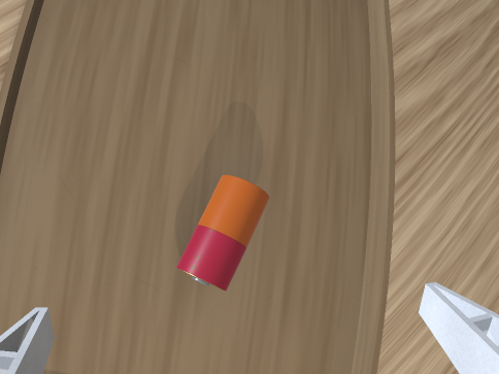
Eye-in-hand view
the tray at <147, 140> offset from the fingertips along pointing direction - 0.12 m
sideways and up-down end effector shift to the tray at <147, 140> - Left: 0.03 m and up: 0.02 m
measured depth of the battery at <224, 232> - 0.19 m
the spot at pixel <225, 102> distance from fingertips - 0.14 m
